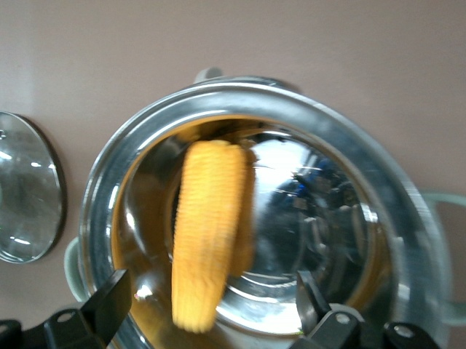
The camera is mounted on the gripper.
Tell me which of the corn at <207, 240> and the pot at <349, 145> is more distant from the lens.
the corn
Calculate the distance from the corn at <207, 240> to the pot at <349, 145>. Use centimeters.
12.4 centimetres
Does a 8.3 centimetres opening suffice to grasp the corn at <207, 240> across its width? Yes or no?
yes
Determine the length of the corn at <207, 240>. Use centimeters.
15.6 centimetres
